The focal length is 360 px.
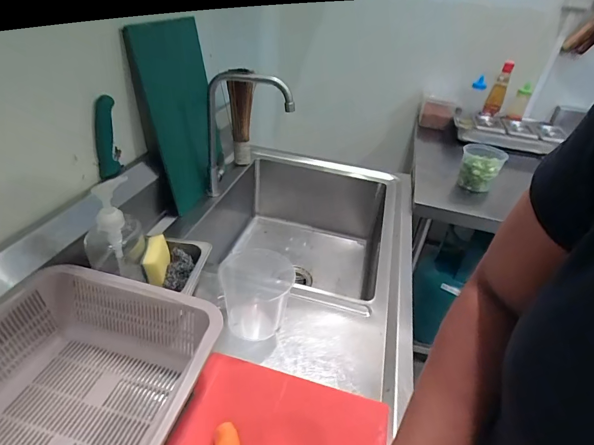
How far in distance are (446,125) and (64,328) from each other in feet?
4.629

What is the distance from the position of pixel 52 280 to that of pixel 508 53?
57.41 inches

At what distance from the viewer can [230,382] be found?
0.486 metres

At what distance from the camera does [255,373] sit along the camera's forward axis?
1.675 feet

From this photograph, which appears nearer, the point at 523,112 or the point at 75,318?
the point at 75,318

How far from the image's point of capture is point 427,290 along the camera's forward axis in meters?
1.379

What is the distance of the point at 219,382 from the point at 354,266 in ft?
2.136

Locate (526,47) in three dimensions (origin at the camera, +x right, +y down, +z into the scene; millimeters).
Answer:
(775, -594, 1227)

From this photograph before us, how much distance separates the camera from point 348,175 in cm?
115.6

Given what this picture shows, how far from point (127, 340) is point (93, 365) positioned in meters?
0.053

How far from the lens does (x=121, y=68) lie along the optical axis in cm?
66.8

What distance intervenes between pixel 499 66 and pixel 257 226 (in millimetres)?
1009

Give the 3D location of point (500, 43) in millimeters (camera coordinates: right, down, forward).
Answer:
(688, -605, 1226)

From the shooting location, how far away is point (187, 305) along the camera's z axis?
48.9 cm

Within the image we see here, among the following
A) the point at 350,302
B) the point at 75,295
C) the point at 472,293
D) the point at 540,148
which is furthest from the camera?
the point at 540,148

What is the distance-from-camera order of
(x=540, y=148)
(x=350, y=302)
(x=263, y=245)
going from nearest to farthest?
(x=350, y=302) → (x=263, y=245) → (x=540, y=148)

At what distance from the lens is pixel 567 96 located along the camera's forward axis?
1.300m

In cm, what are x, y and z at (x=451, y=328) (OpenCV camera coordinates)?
(14.5, 9.9, 34.0)

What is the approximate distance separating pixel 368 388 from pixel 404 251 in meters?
0.324

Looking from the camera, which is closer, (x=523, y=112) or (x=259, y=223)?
(x=259, y=223)

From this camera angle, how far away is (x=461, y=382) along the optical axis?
0.996 ft

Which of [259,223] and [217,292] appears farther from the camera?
[259,223]

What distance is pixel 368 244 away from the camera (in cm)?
113.4
